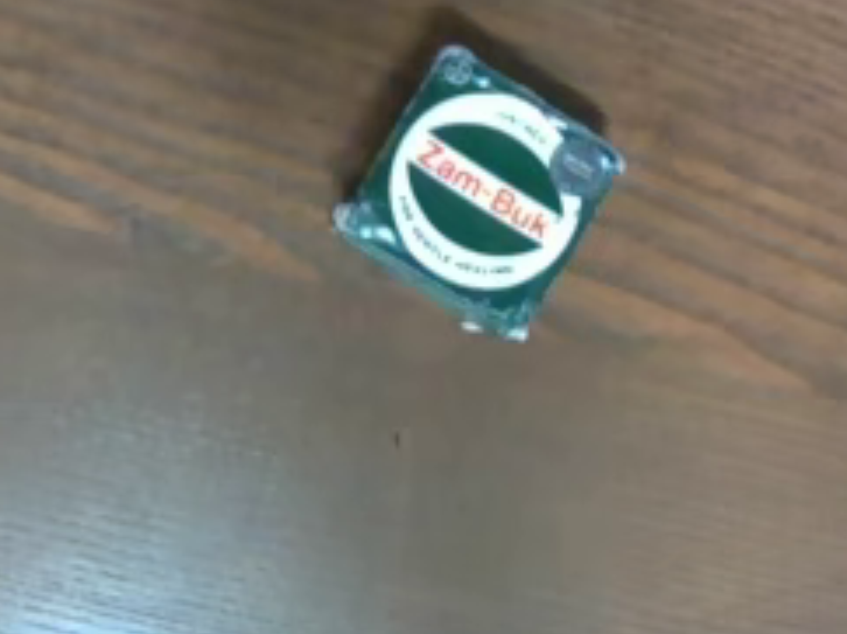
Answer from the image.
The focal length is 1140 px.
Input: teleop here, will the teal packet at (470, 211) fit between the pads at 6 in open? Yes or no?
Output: Yes
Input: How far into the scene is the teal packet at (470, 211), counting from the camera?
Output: Looks like 323 mm.
